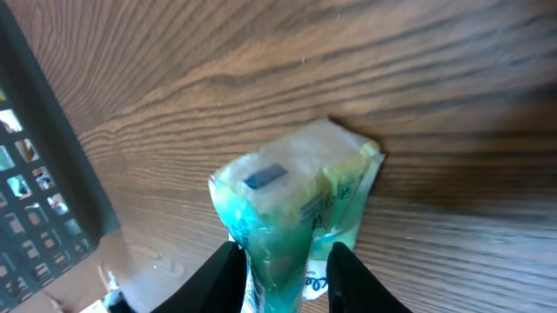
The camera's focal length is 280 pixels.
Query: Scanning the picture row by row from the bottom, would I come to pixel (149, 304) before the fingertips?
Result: Yes.
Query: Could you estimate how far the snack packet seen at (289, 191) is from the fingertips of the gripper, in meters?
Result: About 0.029 m.
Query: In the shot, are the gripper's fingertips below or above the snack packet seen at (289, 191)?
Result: Below.
